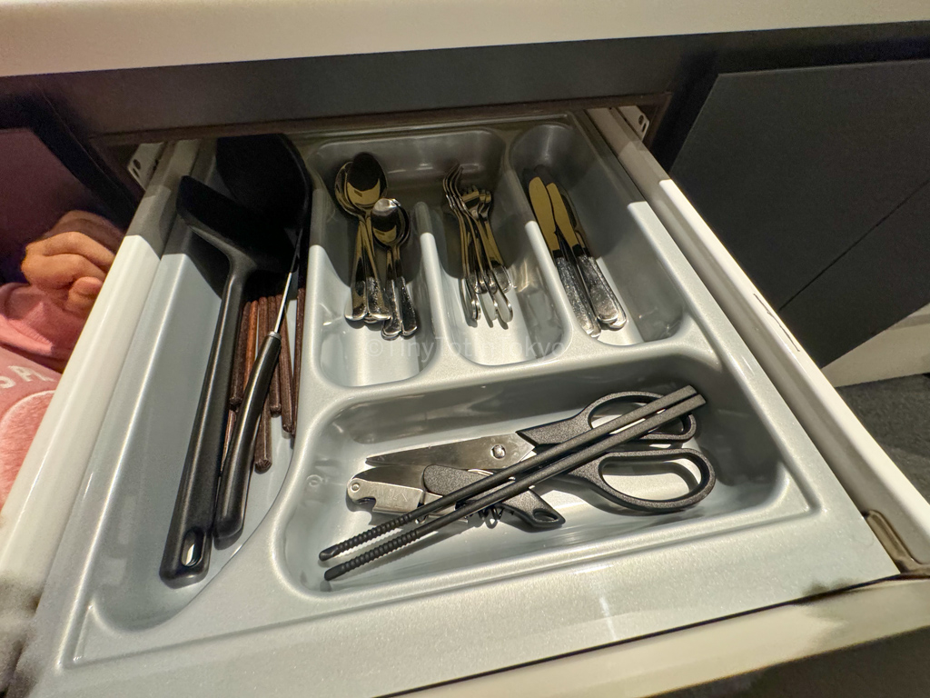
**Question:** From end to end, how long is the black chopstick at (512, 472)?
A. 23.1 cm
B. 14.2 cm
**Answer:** A. 23.1 cm

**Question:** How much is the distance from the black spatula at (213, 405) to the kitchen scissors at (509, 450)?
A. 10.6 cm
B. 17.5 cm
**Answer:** B. 17.5 cm

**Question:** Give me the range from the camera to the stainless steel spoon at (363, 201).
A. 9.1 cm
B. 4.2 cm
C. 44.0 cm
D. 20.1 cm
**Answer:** C. 44.0 cm

